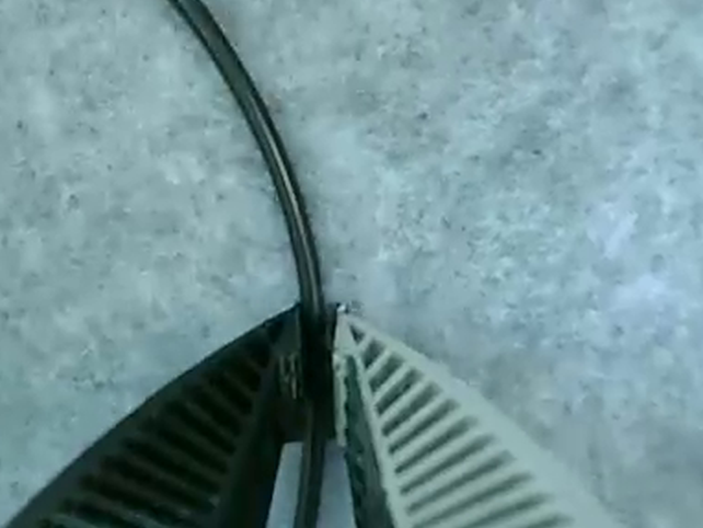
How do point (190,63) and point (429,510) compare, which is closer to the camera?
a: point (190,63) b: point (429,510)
b
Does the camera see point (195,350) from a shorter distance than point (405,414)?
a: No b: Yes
a
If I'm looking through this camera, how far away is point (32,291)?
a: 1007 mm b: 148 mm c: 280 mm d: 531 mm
b
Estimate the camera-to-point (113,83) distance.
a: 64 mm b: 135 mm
b
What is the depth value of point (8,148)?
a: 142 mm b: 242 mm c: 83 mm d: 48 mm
a
